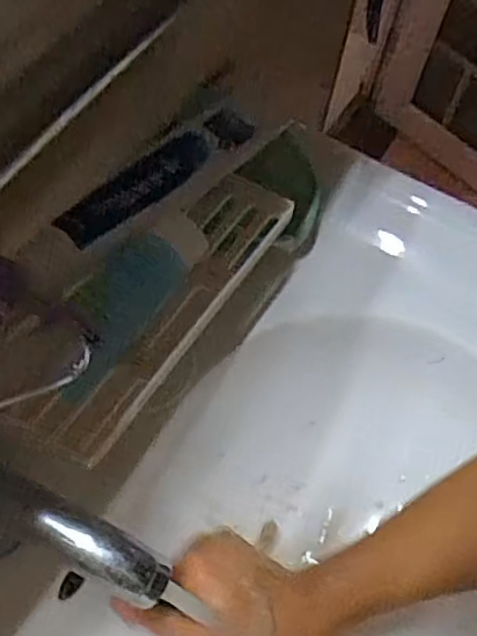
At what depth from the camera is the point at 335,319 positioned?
20.02 inches

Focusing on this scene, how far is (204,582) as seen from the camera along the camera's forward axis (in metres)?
0.34

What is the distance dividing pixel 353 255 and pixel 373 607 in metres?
0.27

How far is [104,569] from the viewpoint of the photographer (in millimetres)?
290

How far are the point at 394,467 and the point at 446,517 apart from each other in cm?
18.3

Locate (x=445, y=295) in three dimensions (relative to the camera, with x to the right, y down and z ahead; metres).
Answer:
(0.155, -0.014, 0.513)

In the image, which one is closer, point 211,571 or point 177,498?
point 211,571

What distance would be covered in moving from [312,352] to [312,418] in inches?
2.14

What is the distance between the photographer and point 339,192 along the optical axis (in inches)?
21.16

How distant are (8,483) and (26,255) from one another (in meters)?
0.13

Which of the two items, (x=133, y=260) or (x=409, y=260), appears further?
(x=409, y=260)

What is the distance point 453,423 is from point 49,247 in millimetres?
330

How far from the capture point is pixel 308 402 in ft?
1.71

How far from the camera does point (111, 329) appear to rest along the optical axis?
1.236 feet

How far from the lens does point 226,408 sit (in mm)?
514

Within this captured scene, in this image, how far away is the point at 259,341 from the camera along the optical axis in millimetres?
508

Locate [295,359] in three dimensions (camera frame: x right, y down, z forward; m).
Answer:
(0.044, 0.034, 0.515)

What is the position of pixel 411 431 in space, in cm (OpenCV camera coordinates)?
(13.6, 9.1, 51.9)

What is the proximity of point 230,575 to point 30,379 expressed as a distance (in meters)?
0.16

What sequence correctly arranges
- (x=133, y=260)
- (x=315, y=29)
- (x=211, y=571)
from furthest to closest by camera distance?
(x=315, y=29) > (x=133, y=260) > (x=211, y=571)

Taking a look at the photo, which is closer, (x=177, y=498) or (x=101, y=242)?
(x=101, y=242)

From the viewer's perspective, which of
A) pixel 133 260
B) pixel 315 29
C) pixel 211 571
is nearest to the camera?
pixel 211 571

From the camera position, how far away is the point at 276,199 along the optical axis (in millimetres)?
428
